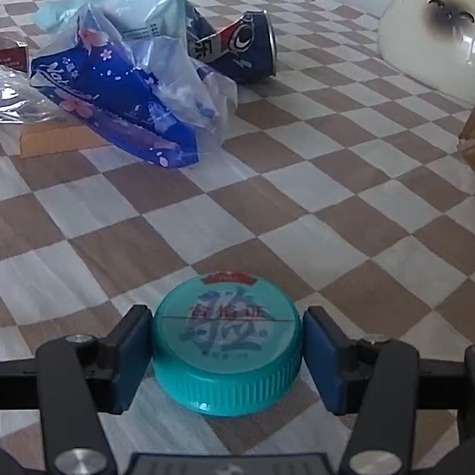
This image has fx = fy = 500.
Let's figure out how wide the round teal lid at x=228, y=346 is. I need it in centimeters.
approximately 4.0 centimeters
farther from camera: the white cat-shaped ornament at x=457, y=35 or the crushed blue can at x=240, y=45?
the white cat-shaped ornament
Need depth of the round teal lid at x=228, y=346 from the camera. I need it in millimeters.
approximately 130 millimeters
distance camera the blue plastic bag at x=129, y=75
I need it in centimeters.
approximately 24.9 centimeters
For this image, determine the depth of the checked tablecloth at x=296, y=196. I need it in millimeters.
approximately 263 millimeters
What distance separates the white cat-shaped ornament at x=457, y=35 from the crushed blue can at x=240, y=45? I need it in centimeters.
approximately 23.0 centimeters
